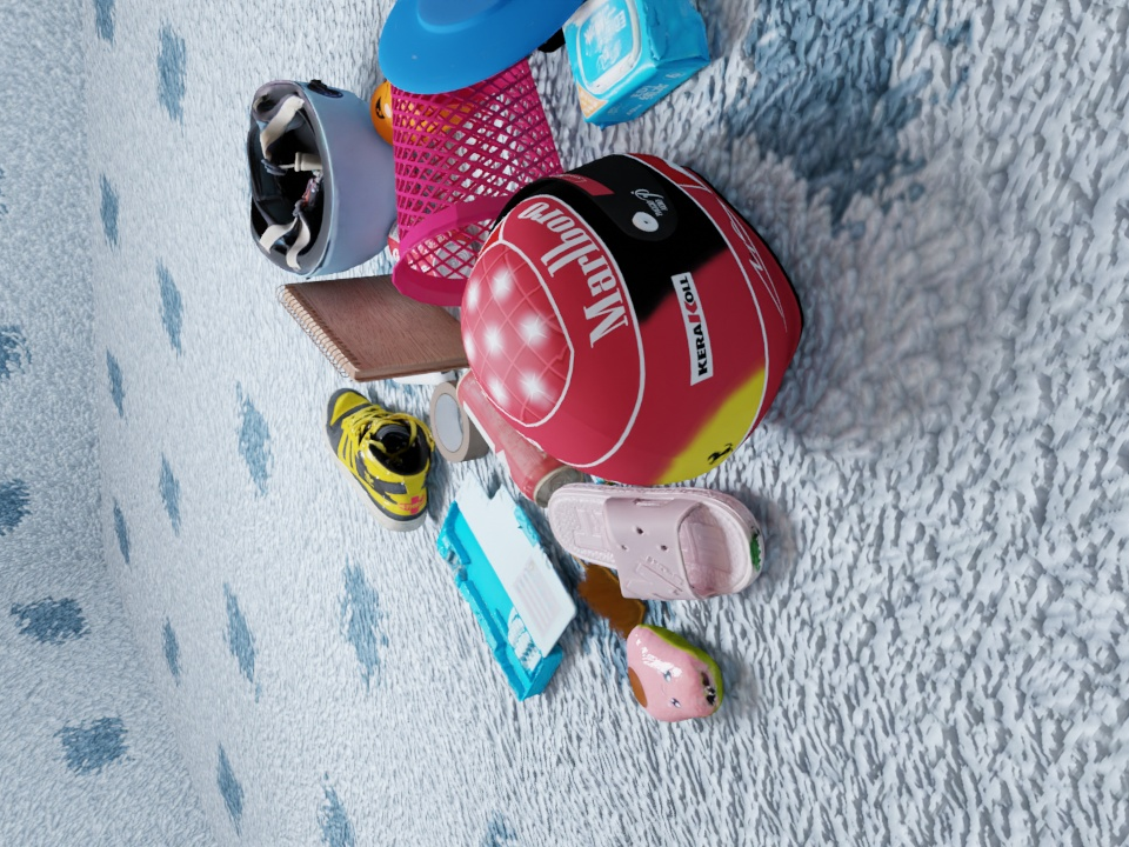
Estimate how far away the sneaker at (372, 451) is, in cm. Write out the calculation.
Edges: (333, 393), (423, 521)
Physical span parallel to the image plane ≈ 19.8 cm
Span in the image = √((423 − 333)² + (521 − 393)²) = 156 px
Focal length ≈ 1080 px
Distance from the camera = focal length × physical span / span in the image = 1080 × 19.8 / 156 = 137.1 cm
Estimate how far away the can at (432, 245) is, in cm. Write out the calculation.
Edges: (398, 242), (484, 242)
Physical span parallel to the image plane ≈ 9.5 cm
Span in the image = 484 − 398 = 86 px
Distance from the camera = focal length × physical span / span in the image = 1080 × 9.5 / 86 = 119.3 cm
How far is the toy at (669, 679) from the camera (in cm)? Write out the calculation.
Edges: (627, 673), (721, 673)
Physical span parallel to the image plane ≈ 8.2 cm
Span in the image = 721 − 627 = 94 px
Distance from the camera = focal length × physical span / span in the image = 1080 × 8.2 / 94 = 94.2 cm
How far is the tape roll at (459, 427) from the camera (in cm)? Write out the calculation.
Edges: (437, 385), (476, 459)
Physical span parallel to the image plane ≈ 9.5 cm
Span in the image = √((476 − 437)² + (459 − 385)²) = 84 px
Distance from the camera = focal length × physical span / span in the image = 1080 × 9.5 / 84 = 122.1 cm
